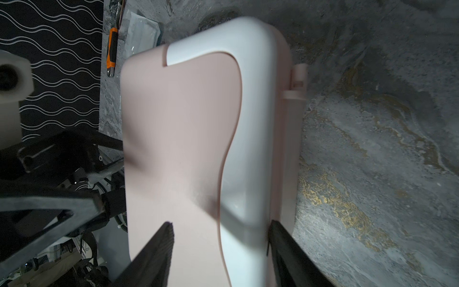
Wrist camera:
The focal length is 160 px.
Query: how far do the fingers have to go forward to get to the flat white gauze packet at (142,32)
Give it in centimeters. Roughly is fine.
Result: Close to 36 centimeters.
Query: How much should the claw move across and up or down to aim at the flat white gauze packet at (142,32)? Give it in centimeters. Roughly is fine.
Result: Correction is 18 centimeters left and 13 centimeters up.
